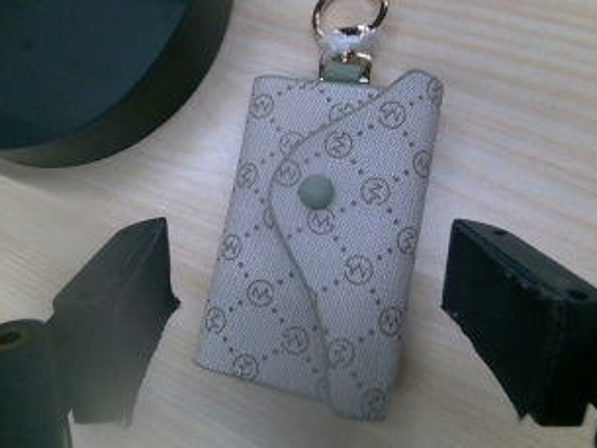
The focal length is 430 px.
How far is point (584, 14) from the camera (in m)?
0.146
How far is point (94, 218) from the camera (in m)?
0.171
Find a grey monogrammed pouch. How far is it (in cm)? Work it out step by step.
Pixel: (302, 317)
Edge pixels: (290, 389), (351, 84)
Span in pixels = sqrt((351 - 290)**2 + (389 - 84)**2) = 311 px
True span ~ 9.9 cm
Depth = focal length * true span / span in pixels = 430 * 9.9 / 311 = 13.7 cm
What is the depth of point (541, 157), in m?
0.144
